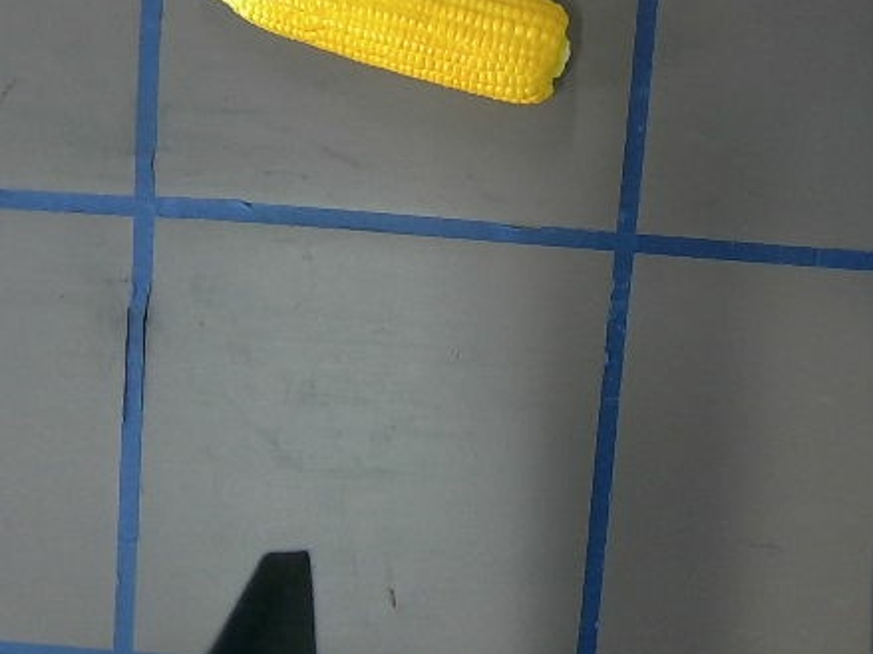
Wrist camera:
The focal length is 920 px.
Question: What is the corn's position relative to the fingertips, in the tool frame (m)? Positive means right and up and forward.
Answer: [-0.071, 0.127, 0.259]

